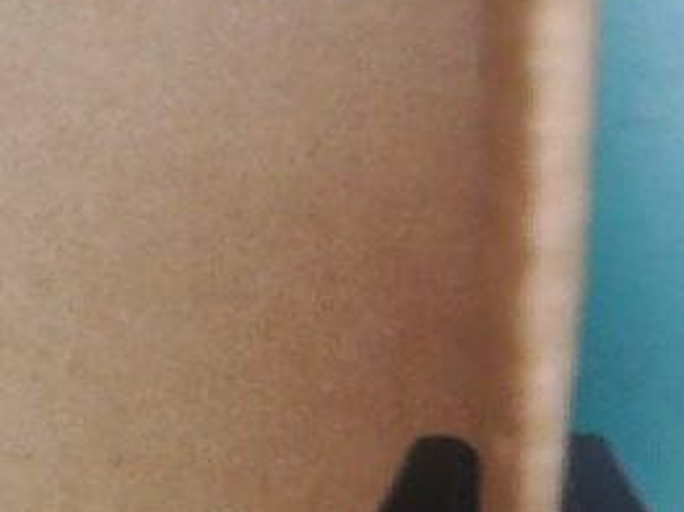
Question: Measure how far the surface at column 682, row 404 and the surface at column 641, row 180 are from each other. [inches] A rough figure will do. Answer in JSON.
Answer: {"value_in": 2}

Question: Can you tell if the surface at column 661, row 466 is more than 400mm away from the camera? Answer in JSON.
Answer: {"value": false}

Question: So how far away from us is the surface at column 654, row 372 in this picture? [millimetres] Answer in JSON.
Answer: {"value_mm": 252}

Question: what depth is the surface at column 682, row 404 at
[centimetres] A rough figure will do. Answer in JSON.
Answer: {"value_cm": 25}

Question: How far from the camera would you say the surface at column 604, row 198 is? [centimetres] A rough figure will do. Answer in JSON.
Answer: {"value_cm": 25}

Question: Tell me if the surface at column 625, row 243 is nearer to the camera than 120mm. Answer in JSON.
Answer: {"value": false}

